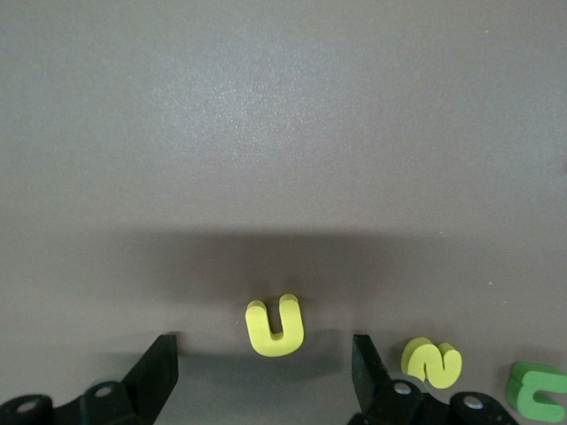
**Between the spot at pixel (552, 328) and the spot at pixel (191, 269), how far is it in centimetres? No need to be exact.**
17 centimeters.

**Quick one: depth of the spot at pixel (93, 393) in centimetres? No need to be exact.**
11 centimeters.

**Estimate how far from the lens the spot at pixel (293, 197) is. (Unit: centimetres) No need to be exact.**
15 centimeters.

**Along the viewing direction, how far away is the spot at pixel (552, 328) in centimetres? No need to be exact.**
16 centimeters.

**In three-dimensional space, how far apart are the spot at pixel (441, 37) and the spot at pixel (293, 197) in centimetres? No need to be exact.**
9 centimeters.

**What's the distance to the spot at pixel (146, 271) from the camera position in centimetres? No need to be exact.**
15 centimeters.

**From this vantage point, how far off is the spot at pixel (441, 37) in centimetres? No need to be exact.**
14 centimeters.

